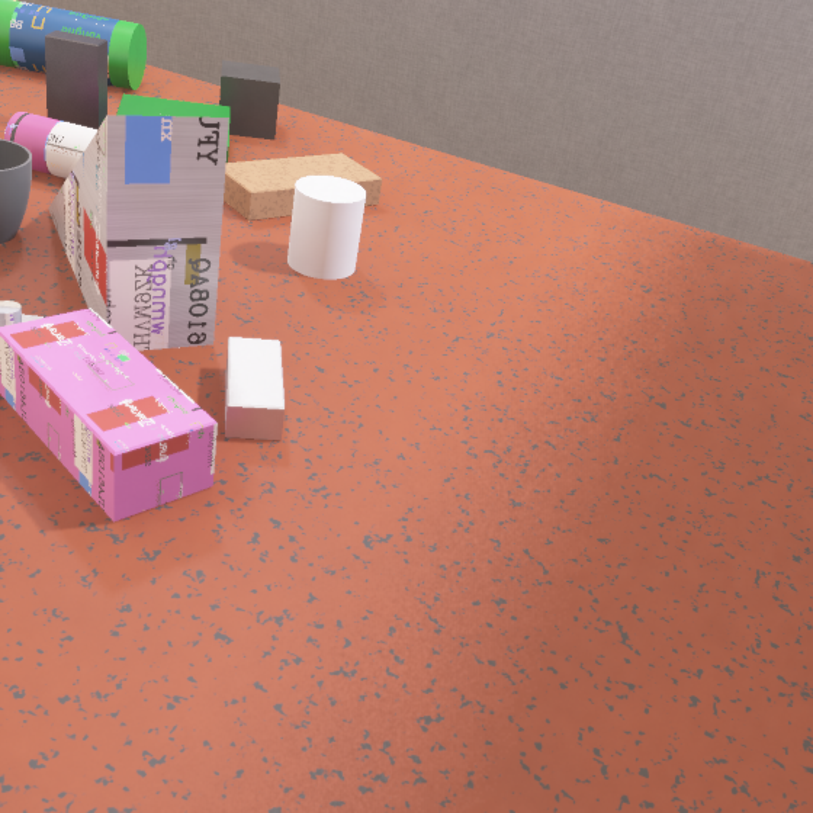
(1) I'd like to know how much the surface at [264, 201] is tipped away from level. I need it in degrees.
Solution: 90
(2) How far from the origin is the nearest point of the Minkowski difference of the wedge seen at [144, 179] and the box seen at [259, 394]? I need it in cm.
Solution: 2
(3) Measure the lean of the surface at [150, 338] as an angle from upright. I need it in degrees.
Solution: 0
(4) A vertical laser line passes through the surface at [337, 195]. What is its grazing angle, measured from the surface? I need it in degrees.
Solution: 89
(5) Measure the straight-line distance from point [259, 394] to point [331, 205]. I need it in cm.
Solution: 16
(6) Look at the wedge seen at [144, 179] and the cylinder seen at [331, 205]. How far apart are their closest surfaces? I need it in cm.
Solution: 7
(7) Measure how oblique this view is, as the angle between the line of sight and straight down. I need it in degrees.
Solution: 58
